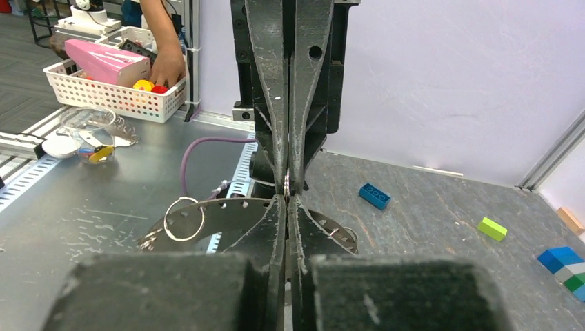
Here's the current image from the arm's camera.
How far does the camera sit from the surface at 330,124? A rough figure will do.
Around 22 cm.

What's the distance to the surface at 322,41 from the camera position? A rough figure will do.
The camera is 16 cm from the surface at 322,41.

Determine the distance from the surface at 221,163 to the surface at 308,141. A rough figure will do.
Somewhere around 51 cm.

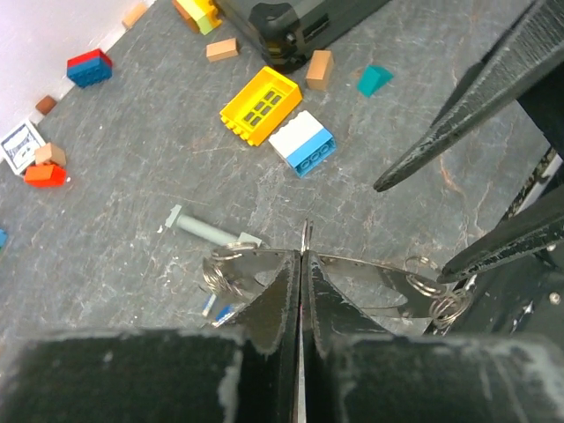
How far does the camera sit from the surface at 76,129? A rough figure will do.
Around 66 cm.

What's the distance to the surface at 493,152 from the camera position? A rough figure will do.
The camera is 44 cm from the surface at 493,152.

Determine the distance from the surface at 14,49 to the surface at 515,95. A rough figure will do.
Somewhere around 76 cm.

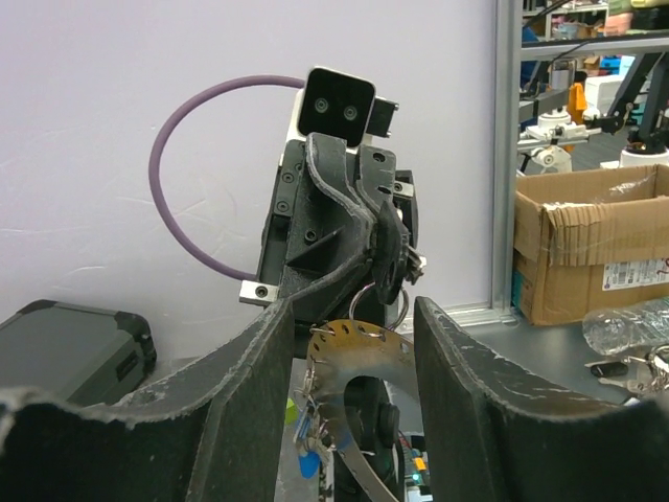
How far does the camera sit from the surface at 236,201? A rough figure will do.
Around 69 cm.

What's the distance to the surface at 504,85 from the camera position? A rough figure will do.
The camera is 61 cm from the surface at 504,85.

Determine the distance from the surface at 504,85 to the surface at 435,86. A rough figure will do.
Somewhere around 9 cm.

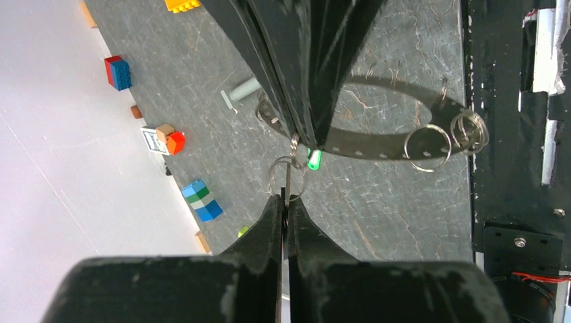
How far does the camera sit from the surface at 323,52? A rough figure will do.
Around 10 cm.

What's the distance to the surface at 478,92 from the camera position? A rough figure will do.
The camera is 29 cm from the surface at 478,92.

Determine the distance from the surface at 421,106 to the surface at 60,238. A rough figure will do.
Somewhere around 76 cm.

